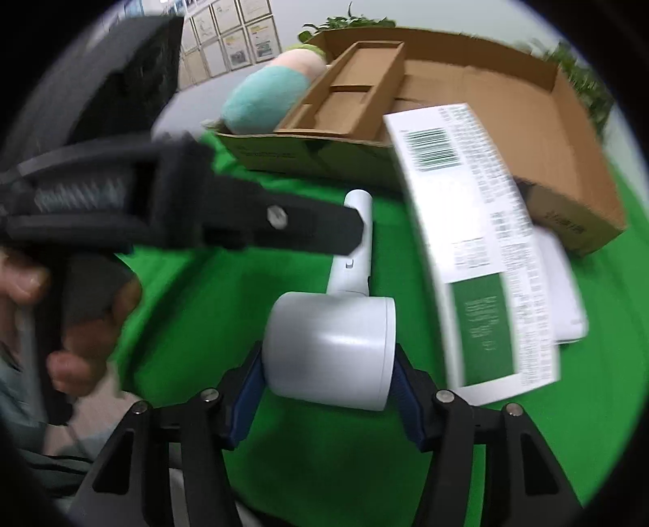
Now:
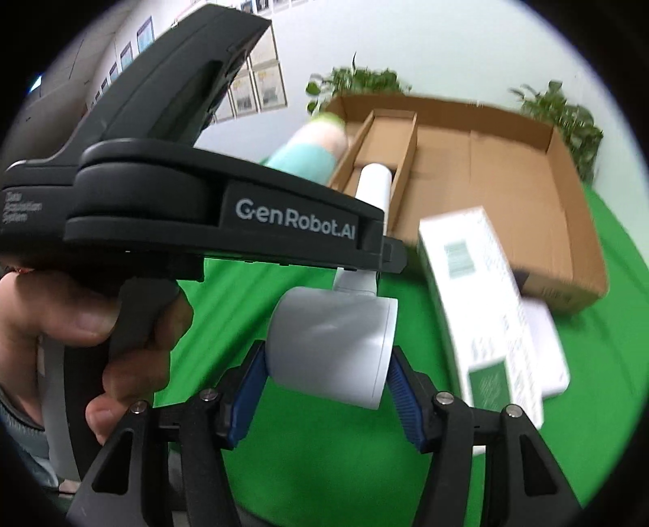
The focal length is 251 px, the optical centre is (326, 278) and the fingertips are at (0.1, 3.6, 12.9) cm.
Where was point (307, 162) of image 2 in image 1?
[273, 83]
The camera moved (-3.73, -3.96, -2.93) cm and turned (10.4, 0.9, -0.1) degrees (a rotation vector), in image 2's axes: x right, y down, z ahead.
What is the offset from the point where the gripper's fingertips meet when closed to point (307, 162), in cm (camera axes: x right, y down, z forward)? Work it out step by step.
Same point in image 1: (273, 83)
Lens distortion: too large to triangulate
Estimated depth ≈ 28.3 cm
Right of the camera ≈ -2.3 cm
Down from the camera ≈ -14.2 cm
From the fingertips = (right, down, depth) − fingertips = (-2.3, -14.2, 28.3) − (0.1, 3.6, 12.9) = (-2.4, -17.8, 15.4) cm
Between the fingers? no
